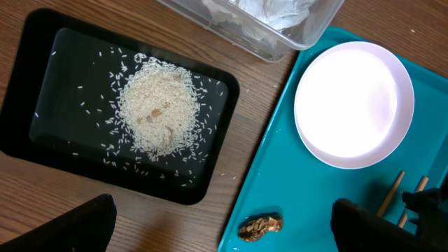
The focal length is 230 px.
If the gripper moves 20 in forward, will its fingertips undershoot the black tray at 43,138? (Y/N) N
Move the teal tray at 292,186, not the camera: which way, horizontally, gets it centred in the image? left
what move in the camera's directions, left/right, up/down and forward/back, gets the black tray at 43,138 to where the teal tray at 292,186 is? [inches] right: 14.2 in, down: 3.0 in, forward: 1.6 in
